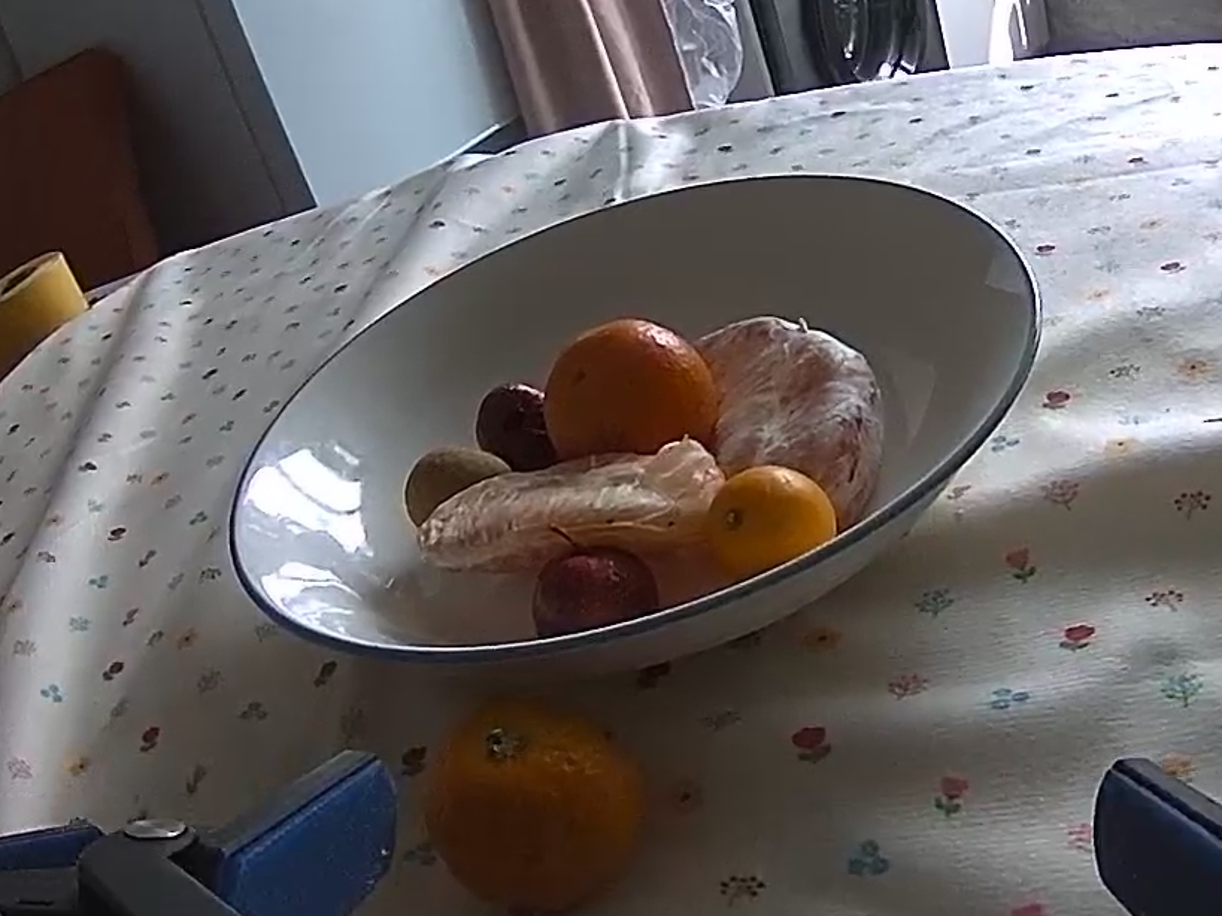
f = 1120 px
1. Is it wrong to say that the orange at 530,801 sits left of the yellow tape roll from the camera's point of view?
Yes
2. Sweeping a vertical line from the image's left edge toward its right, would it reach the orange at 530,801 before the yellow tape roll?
No
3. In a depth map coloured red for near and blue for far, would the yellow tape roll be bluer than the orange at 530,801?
Yes
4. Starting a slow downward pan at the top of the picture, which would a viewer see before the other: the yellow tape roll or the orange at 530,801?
The yellow tape roll
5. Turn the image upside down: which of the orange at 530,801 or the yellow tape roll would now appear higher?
The orange
